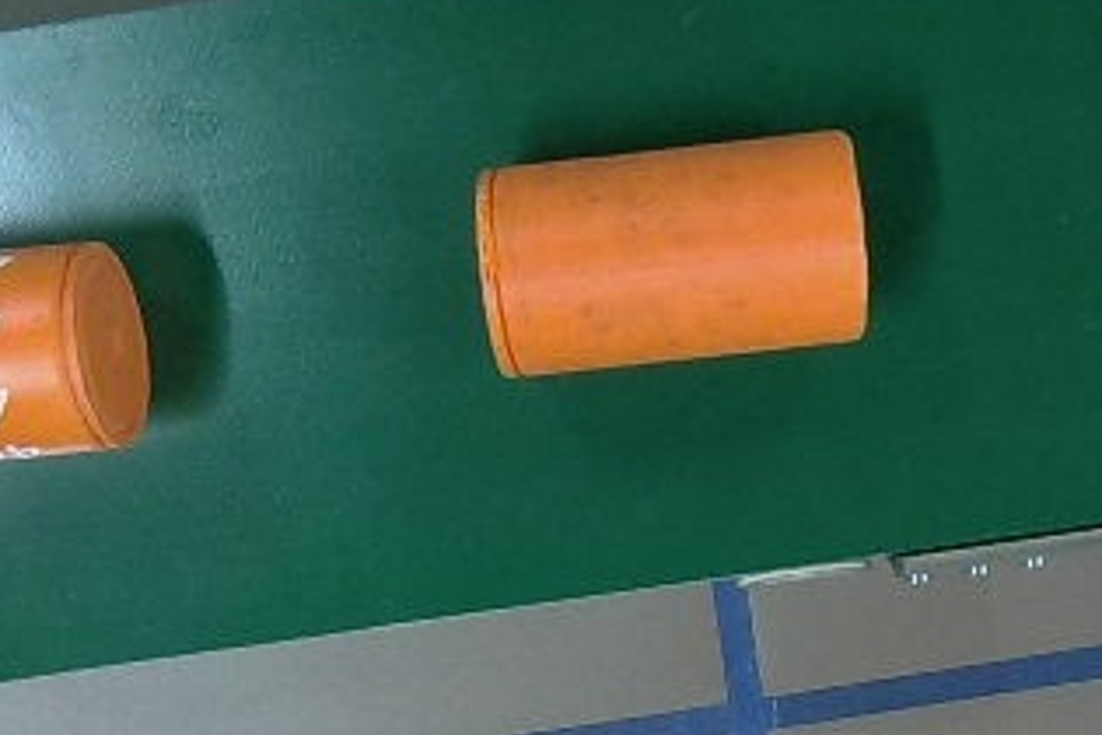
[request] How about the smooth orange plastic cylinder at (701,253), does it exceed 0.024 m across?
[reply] yes
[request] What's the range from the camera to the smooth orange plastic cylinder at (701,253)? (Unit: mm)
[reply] That's 346 mm.
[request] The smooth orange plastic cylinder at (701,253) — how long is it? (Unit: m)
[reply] 0.081 m end to end.
